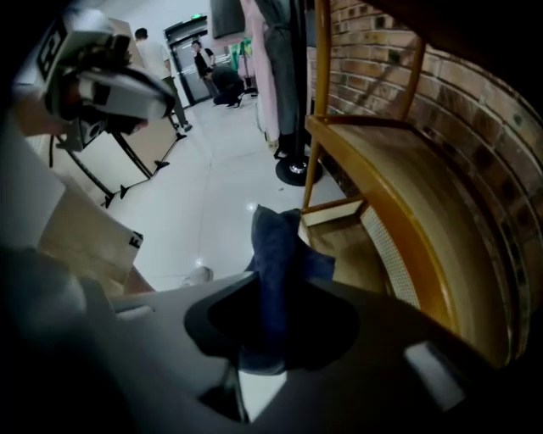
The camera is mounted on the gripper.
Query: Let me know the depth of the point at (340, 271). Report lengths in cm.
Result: Somewhere near 40.9cm.
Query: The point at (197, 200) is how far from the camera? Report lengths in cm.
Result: Depth: 72.9cm.
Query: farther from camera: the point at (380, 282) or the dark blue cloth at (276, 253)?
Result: The point at (380, 282) sits farther back.
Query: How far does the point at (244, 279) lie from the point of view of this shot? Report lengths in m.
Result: Somewhere near 0.094m.
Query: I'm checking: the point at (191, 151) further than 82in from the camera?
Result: no
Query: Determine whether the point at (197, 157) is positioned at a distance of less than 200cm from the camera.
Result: yes
